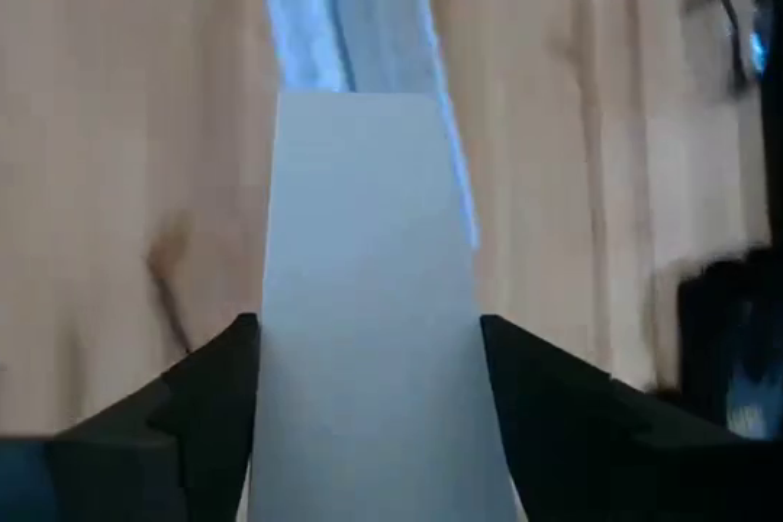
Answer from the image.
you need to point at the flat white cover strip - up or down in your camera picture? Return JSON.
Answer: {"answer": "up"}
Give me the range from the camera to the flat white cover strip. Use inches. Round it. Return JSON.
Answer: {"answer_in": 4}
